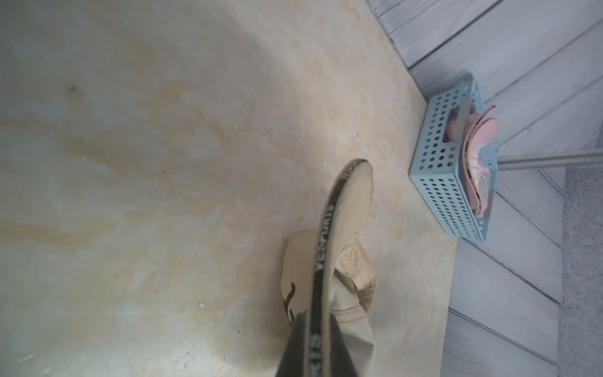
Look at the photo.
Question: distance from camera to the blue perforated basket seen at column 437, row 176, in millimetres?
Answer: 352 mm

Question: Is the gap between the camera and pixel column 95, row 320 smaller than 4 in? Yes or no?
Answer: no

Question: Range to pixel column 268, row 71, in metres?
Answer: 0.202 m

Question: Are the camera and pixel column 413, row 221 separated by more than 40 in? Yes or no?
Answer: no

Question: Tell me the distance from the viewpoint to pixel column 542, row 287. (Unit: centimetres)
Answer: 51.9 cm

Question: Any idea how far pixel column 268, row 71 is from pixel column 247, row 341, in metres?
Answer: 0.240 m

